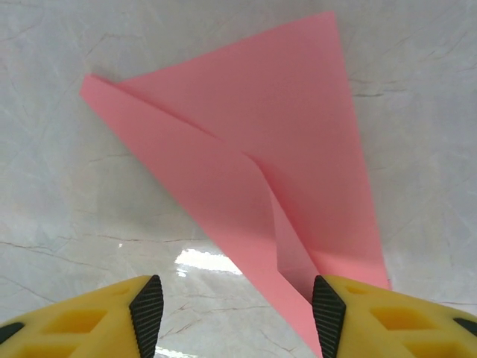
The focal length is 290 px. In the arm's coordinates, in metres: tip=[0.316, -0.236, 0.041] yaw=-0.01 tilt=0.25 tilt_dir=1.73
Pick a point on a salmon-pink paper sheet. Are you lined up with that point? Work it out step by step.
Salmon-pink paper sheet: at (244, 128)
Where the gripper would land: (238, 256)
Offset right in the picture ≈ 0.002 m
Offset up in the picture ≈ 0.050 m
Picture right, in the arm's axes = (cos(yaw), sin(yaw)) = (cos(-0.01), sin(-0.01)) = (1.000, -0.010)
Picture up, in the arm's axes = (-sin(yaw), cos(yaw)) = (0.010, 1.000)
Move = offset right × picture right + offset up × picture up = 0.002 × (1.000, -0.010) + 0.050 × (0.010, 1.000) = (0.003, 0.050) m
Goal = tip + move = (0.316, -0.236) + (0.003, 0.050) = (0.319, -0.186) m
Length of the move = √(0.003² + 0.050²) = 0.050 m
Lined up (within 0.02 m)? 0.050 ≥ 0.02, so no
